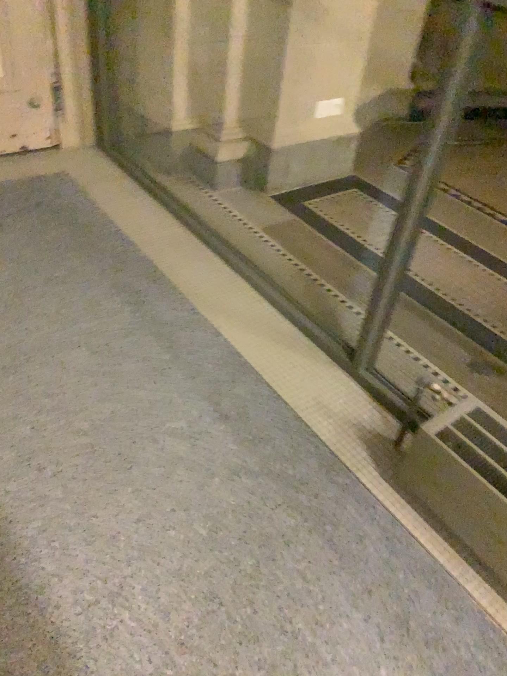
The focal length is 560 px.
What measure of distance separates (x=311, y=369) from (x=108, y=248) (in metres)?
1.03

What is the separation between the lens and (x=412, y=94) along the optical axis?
3.89 metres

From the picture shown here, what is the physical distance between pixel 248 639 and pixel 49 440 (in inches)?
29.5

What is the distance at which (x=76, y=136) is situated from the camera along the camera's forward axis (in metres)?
3.02

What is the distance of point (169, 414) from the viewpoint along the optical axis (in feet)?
5.54

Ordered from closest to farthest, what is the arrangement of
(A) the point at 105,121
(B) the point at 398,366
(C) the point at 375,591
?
(C) the point at 375,591 → (B) the point at 398,366 → (A) the point at 105,121

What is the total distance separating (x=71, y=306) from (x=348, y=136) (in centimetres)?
186

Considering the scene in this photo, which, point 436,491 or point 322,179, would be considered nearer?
point 436,491

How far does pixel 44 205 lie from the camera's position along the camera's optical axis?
8.41ft

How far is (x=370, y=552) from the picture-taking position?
1.42 m

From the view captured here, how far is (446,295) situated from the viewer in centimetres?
238

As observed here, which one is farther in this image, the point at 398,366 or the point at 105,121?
the point at 105,121

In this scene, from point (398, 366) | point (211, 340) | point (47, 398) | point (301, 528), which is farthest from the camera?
point (211, 340)

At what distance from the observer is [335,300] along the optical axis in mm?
2263

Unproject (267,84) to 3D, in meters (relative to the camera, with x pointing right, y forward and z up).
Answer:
(0.07, 2.71, 1.23)

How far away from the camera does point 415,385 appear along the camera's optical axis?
5.79 feet

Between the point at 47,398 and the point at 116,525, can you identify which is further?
the point at 47,398

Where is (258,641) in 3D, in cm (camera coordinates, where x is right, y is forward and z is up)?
(1, 123, -66)

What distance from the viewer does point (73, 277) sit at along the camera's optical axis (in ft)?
7.09

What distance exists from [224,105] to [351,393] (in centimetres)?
165

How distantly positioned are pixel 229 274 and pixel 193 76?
3.62 ft

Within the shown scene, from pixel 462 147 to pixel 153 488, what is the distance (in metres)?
3.33

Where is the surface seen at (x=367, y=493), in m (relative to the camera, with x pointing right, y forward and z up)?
(0.31, 1.55, -0.43)
